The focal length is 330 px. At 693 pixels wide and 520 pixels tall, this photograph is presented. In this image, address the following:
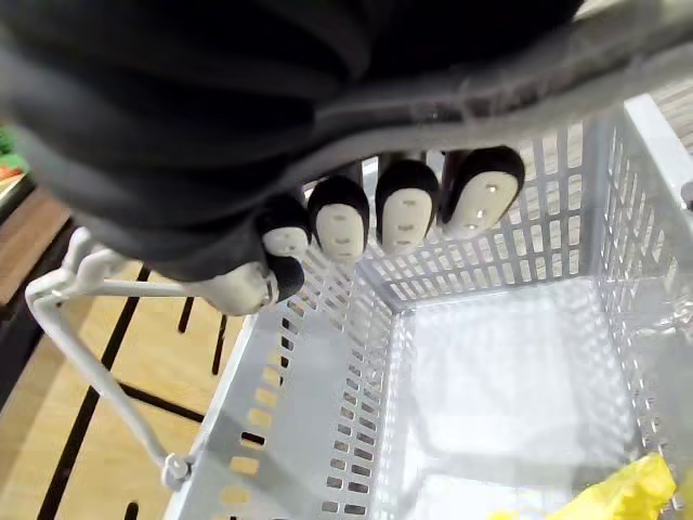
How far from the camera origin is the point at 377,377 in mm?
339

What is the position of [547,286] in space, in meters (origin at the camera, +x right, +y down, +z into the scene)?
(0.196, 0.013, 0.307)

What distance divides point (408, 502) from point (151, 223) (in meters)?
0.328

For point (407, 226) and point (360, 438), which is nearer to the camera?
point (407, 226)

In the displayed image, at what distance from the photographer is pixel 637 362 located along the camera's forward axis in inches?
7.07

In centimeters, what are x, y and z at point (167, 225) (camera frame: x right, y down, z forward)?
(-3.2, -0.9, 6.2)

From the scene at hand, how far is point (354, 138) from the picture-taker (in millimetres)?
64

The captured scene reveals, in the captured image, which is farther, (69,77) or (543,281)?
(543,281)

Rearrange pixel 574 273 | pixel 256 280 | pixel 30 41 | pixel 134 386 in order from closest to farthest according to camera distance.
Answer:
1. pixel 30 41
2. pixel 256 280
3. pixel 574 273
4. pixel 134 386

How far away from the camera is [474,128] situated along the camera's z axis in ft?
0.201

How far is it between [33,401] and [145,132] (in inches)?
17.77

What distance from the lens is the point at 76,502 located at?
34.7cm

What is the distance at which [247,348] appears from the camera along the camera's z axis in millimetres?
218

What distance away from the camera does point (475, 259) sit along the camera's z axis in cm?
32.3

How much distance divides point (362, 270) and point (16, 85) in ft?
1.049

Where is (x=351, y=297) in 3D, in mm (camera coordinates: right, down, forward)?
(14, 26, 334)

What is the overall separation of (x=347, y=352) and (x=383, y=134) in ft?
0.875

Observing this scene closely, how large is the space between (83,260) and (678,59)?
20.2 centimetres

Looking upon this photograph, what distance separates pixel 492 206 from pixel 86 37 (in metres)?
0.084

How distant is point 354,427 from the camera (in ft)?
0.973

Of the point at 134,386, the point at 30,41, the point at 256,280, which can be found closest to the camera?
the point at 30,41

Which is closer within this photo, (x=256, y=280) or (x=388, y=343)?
(x=256, y=280)

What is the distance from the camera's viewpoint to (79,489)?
35.4cm
